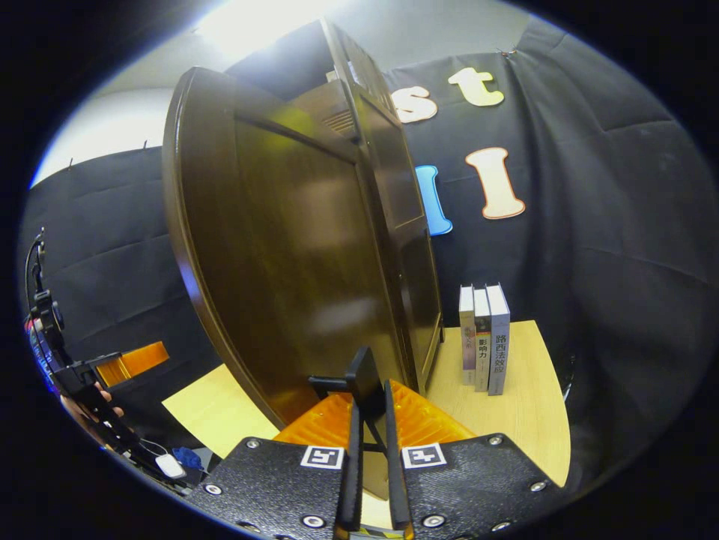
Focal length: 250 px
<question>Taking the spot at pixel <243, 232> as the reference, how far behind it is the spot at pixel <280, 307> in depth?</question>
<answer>2.0 cm</answer>
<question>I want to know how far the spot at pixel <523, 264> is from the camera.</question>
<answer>74.5 cm</answer>
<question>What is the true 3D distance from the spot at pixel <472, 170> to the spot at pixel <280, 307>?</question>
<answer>87.6 cm</answer>
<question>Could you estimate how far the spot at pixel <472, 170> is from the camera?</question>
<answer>73.4 cm</answer>
